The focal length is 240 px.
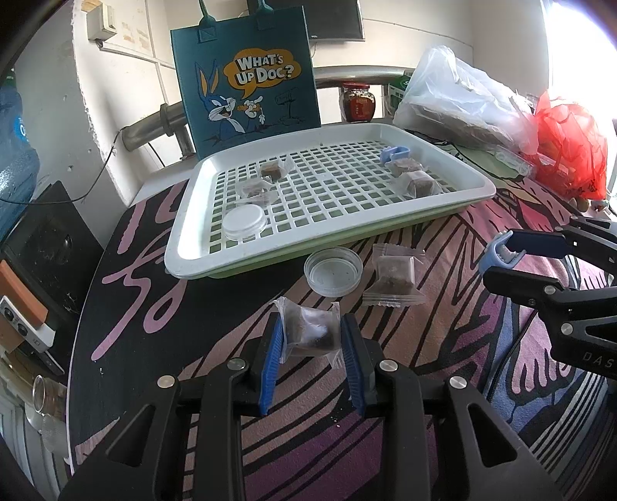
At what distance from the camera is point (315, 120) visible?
1.371ft

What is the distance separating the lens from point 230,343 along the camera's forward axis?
5.59 inches

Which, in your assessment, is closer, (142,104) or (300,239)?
(300,239)

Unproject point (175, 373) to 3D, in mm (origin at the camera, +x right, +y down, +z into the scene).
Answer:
(-90, 77, 127)

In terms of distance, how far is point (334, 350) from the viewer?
118mm

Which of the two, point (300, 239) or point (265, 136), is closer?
point (300, 239)

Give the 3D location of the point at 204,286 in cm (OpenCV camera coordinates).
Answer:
(-8.6, 2.2, 17.8)

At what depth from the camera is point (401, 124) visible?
0.404 metres

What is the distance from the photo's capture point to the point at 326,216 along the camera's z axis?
0.672 feet

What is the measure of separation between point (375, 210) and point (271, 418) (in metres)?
0.149

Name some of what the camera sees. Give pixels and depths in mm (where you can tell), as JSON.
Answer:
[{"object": "clear lid", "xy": [334, 272]}, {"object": "red bag", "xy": [567, 143]}, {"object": "red-labelled jar", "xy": [357, 102], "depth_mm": 452}, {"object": "white slotted tray", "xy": [478, 185]}, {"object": "white lid", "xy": [245, 222], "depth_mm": 194}, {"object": "clear plastic bag", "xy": [455, 100]}]

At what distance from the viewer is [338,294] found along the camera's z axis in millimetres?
158

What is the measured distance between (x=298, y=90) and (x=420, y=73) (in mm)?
251

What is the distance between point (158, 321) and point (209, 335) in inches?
2.06

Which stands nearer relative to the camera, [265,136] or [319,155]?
[319,155]

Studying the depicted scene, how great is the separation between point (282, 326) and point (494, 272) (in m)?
0.125

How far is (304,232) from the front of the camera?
15.4 cm

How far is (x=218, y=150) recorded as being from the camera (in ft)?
1.311
